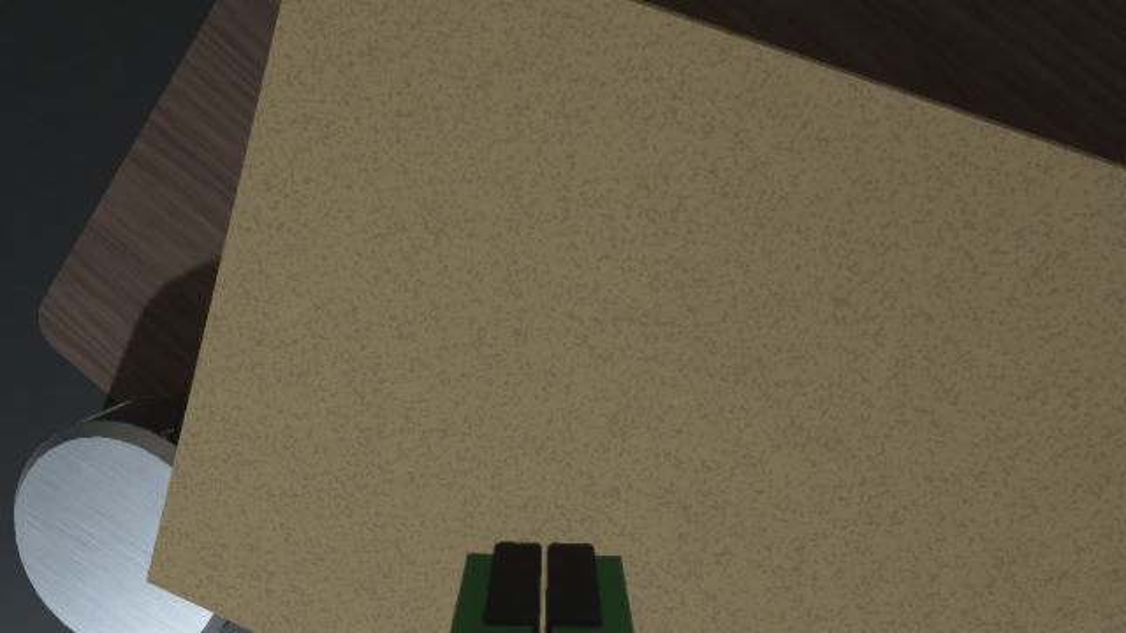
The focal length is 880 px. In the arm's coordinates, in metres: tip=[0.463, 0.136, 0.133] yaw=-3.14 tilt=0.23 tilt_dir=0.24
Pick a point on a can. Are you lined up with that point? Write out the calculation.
Can: at (104, 521)
Spot straight below the gripper: (618, 432)
Offset right in the image ~ -0.171 m
Offset up in the image ~ -0.063 m
Image right, in the arm's axes = (cos(yaw), sin(yaw)) = (cos(-3.14), sin(-3.14)) = (-1.000, -0.002)
Image up, in the arm's axes = (-sin(yaw), cos(yaw)) = (0.002, -1.000)
Move = offset right * image right + offset up * image up = -0.171 * (-1.000, -0.002) + (-0.063) * (0.002, -1.000) = (0.171, 0.063) m
Target = tip + move = (0.463, 0.136) + (0.171, 0.063) = (0.634, 0.199) m
Distance to move = sqrt(0.171**2 + 0.063**2) = 0.182 m
Lined up (within 0.02 m)? 0.182 >= 0.02, so no
